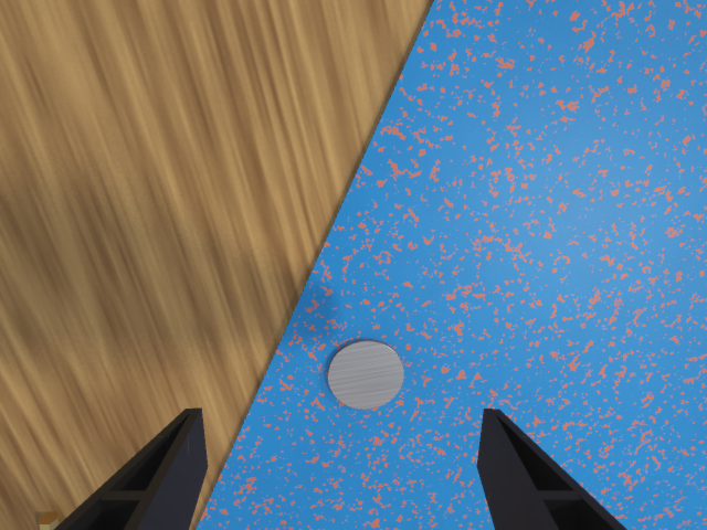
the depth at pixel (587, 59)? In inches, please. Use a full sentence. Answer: Seen from the camera, pixel (587, 59) lies at a depth of 5.6 in.
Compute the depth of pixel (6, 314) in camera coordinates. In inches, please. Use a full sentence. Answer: The estimated depth of pixel (6, 314) from the camera is 6.1 in.
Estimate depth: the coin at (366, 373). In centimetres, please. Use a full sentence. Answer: The coin at (366, 373) appears at a camera distance of 16.5 cm.
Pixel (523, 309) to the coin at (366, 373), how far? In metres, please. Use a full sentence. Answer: Measured in 3D, the distance from pixel (523, 309) to the coin at (366, 373) is 0.055 m.
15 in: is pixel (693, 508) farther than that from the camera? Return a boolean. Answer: False
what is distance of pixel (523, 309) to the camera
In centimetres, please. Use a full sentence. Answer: The camera sees pixel (523, 309) at a depth of 16.3 cm.
